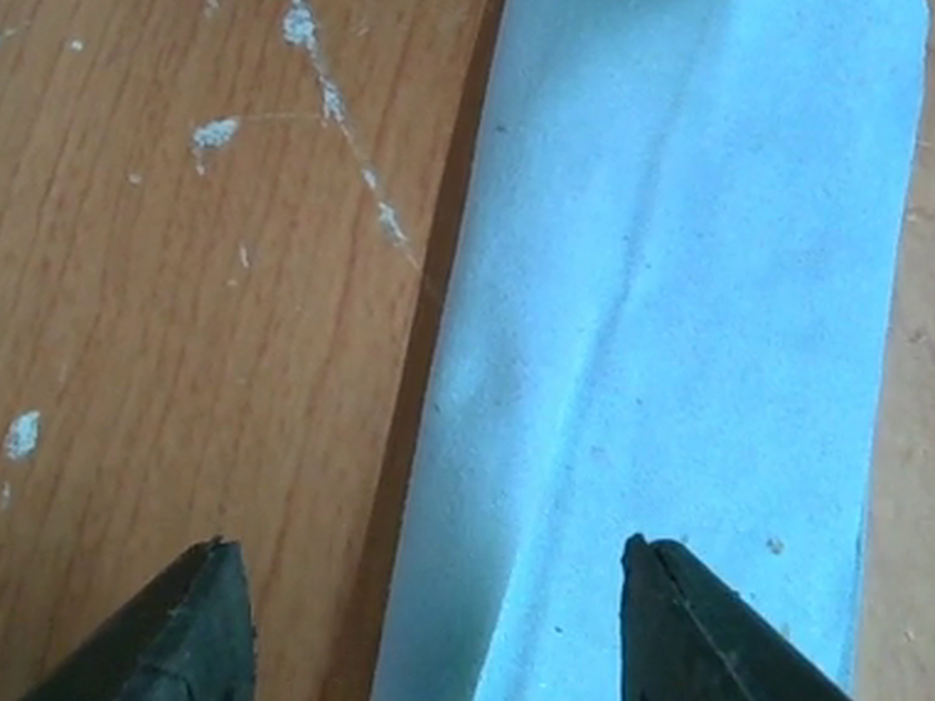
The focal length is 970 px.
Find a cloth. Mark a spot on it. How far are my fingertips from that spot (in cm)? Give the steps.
Where the fingertips would meet: pixel (436, 603), depth ≈ 9.5 cm
Cloth: pixel (658, 365), depth ≈ 13.7 cm
Forward = object depth − fingertip depth = 13.7 − 9.5 = 4.2 cm
Right of the fingertips ≈ 3.2 cm
Down from the fingertips ≈ -1.9 cm
Total distance = √(forward² + right² + down²) = √(4.2² + 3.2² + (-1.9)²) = 5.6 cm
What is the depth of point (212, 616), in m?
0.086
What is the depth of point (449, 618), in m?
0.124
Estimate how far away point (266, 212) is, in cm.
13.7
